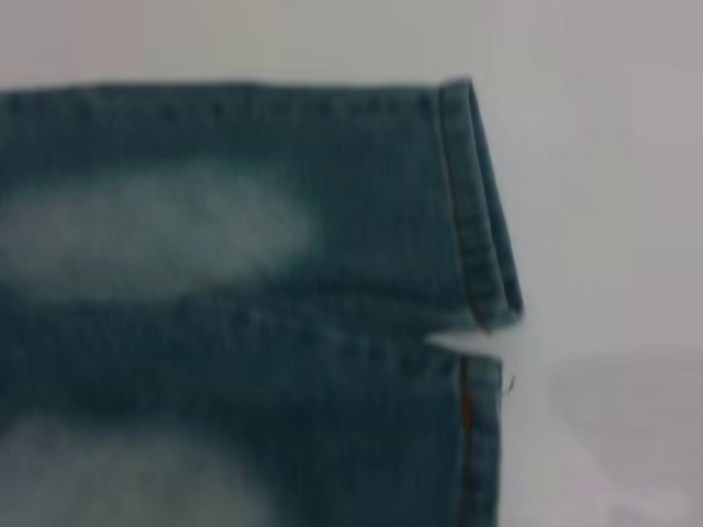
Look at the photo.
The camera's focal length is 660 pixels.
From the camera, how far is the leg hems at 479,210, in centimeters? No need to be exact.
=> 33 centimeters.
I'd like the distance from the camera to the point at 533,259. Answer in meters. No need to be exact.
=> 0.32 meters.
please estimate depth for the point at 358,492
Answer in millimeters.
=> 265 millimeters.
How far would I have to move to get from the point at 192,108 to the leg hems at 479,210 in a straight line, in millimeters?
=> 178 millimeters.
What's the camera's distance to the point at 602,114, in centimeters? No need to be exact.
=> 36 centimeters.
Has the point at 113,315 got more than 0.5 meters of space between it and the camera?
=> No.
